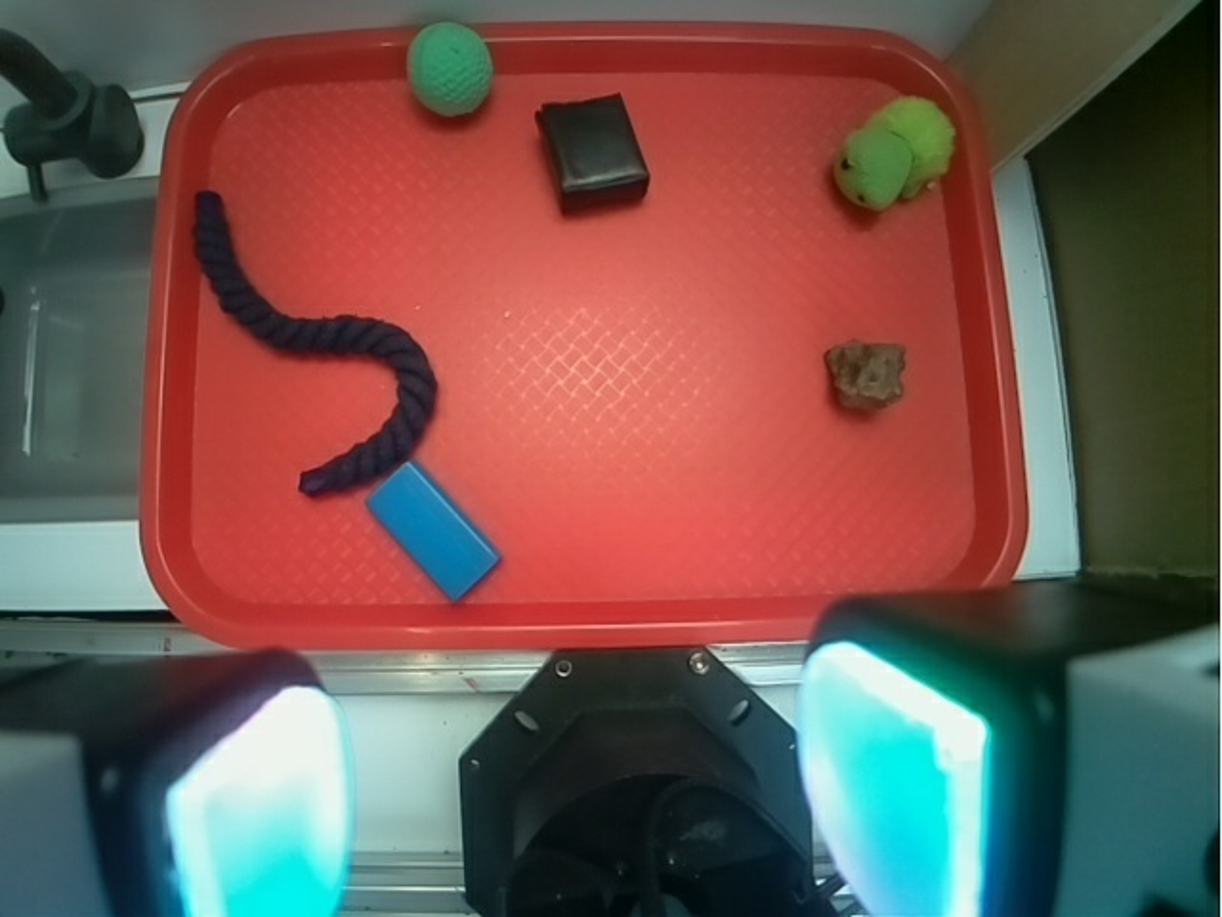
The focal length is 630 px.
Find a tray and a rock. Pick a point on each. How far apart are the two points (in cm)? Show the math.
Tray: pixel (573, 612), depth ~ 28.8 cm
Rock: pixel (869, 373), depth ~ 28.3 cm
Offset in the image plane ~ 17.3 cm
Depth offset = 28.8 - 28.3 = 0.5 cm
Total distance = sqrt(offset in the image plane**2 + depth offset**2) = sqrt(17.3**2 + 0.5**2) = 17.3 cm
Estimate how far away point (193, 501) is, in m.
0.294
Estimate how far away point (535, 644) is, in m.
0.281
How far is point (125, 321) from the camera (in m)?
0.303
